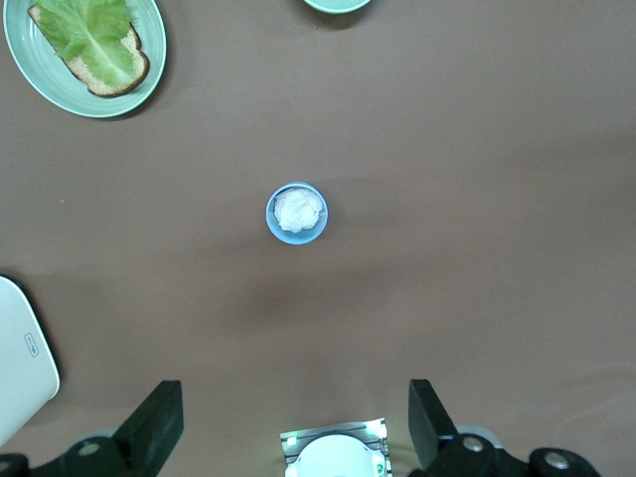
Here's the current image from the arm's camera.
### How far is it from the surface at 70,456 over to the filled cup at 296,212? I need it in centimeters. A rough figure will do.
45 cm.

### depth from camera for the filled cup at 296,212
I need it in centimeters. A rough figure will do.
54 cm.

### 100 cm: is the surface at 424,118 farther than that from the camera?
No.

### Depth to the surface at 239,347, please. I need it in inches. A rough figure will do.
26 in.

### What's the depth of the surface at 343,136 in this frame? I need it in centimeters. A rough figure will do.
57 cm.

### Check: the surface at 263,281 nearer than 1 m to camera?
Yes.

